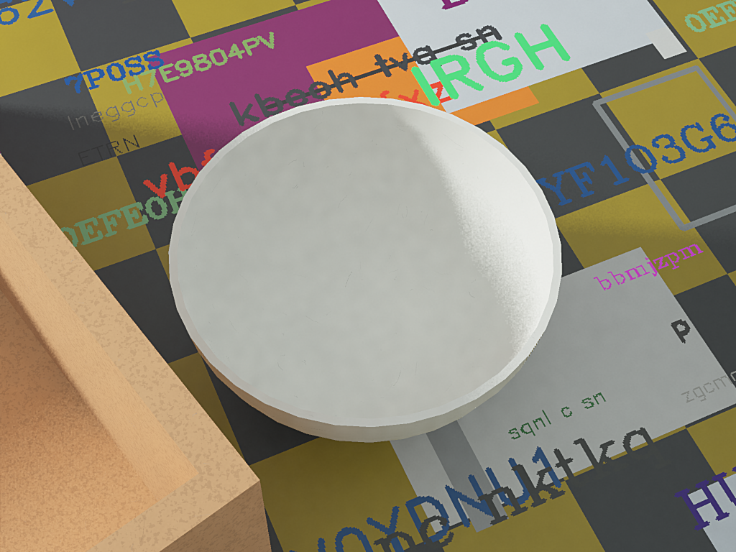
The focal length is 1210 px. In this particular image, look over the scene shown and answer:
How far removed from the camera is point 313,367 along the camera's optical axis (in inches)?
18.60

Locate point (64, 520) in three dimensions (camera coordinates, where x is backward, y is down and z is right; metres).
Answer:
(-0.439, 0.088, -0.110)

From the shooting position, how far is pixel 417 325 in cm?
48.3

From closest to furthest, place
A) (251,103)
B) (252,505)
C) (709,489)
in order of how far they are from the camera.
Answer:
(252,505), (709,489), (251,103)

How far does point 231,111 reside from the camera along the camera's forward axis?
1.790 ft

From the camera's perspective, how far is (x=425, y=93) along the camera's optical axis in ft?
1.812

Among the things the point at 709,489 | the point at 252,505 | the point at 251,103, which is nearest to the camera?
the point at 252,505

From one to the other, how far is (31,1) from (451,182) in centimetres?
23.6

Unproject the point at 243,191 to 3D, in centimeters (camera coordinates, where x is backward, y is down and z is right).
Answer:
(-47.5, -3.3, -4.9)

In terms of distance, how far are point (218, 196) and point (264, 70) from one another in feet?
0.375

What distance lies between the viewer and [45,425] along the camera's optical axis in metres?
0.459

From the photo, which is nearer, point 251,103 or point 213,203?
point 213,203

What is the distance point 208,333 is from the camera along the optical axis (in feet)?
1.462

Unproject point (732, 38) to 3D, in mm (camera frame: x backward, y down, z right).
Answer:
(-573, -112, 172)

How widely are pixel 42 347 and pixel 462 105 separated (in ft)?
0.700

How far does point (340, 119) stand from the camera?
0.477 meters

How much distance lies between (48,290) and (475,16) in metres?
0.285

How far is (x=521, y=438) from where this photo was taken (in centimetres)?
46.2

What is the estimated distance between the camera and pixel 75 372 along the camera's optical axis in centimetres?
43.4

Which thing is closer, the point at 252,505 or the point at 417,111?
the point at 252,505

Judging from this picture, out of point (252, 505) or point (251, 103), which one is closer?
point (252, 505)

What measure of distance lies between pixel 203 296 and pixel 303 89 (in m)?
0.139

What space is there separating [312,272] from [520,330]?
0.307 ft
